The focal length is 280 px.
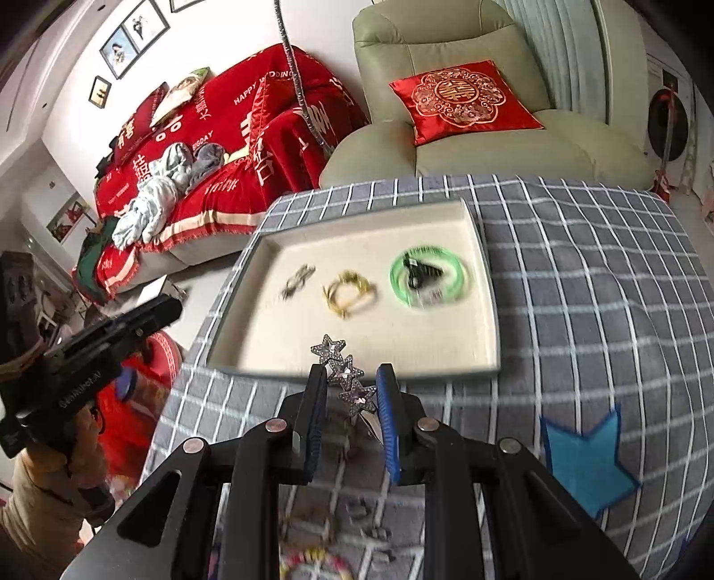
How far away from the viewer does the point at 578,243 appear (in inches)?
9.16

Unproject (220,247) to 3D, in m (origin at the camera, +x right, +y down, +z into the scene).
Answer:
(-0.622, -0.276, 1.200)

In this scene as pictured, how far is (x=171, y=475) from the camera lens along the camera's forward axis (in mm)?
49

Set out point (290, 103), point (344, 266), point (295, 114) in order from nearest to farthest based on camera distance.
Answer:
point (344, 266)
point (295, 114)
point (290, 103)

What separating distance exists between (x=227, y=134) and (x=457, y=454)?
67.28 inches

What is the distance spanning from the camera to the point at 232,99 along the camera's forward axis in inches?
43.39

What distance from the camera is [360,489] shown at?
0.185 m

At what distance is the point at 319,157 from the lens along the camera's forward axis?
2.555 feet

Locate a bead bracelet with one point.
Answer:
(312,560)

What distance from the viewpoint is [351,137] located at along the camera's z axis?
735mm

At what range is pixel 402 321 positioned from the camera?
0.852 feet

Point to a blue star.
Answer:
(585, 464)

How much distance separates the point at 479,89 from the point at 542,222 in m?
0.679

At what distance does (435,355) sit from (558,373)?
0.377 ft

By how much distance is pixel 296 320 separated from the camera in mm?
306

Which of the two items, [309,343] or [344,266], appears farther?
[344,266]

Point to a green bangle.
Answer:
[425, 278]

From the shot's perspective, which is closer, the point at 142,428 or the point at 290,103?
the point at 142,428

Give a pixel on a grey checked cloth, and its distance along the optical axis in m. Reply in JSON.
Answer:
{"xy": [580, 290], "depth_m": 0.205}

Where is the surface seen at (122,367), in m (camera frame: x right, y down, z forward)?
(-0.133, 0.037, 0.116)

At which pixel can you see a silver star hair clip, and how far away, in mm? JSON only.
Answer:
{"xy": [346, 377], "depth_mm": 131}

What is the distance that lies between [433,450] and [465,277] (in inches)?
9.00

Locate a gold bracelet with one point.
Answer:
[350,292]
